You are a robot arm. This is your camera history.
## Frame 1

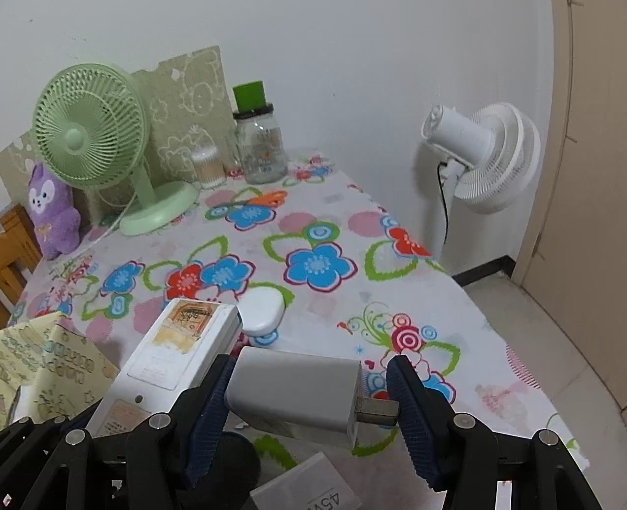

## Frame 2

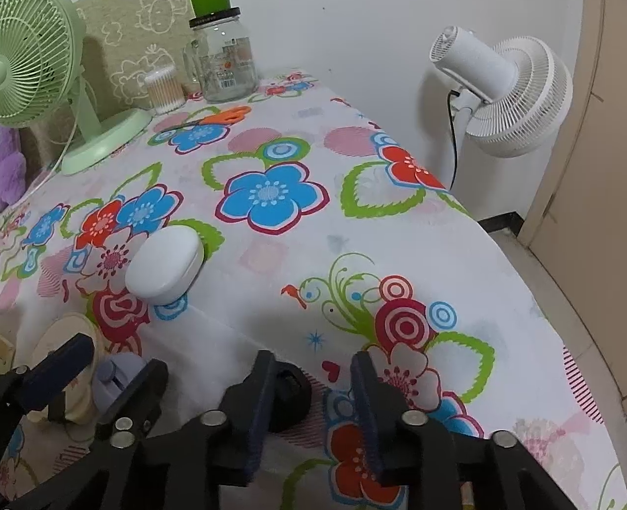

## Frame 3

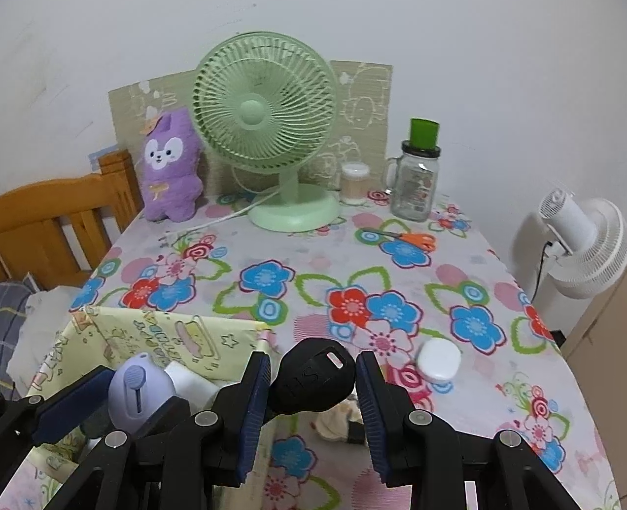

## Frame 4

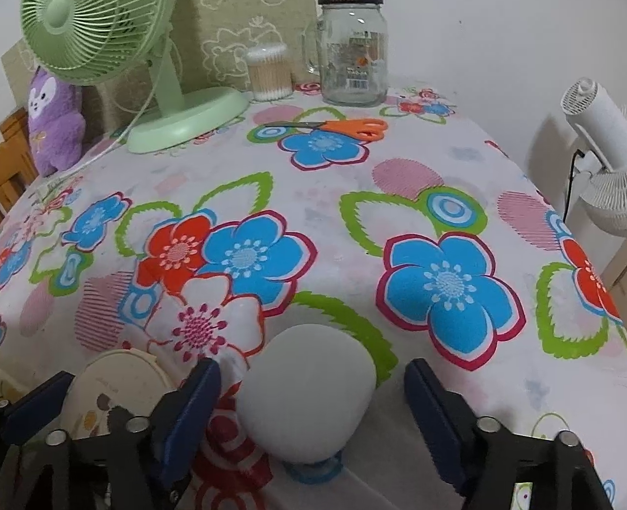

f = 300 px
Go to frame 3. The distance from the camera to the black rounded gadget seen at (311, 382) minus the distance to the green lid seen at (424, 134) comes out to -357 millimetres.
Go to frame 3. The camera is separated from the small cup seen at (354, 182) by 579 millimetres.
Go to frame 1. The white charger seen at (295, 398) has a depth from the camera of 89 millimetres.
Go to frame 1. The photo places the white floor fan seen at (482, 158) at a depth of 590 millimetres.
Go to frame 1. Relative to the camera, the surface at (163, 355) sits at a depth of 130 millimetres.
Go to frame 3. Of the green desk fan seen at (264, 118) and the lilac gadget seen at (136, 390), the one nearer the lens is the lilac gadget.
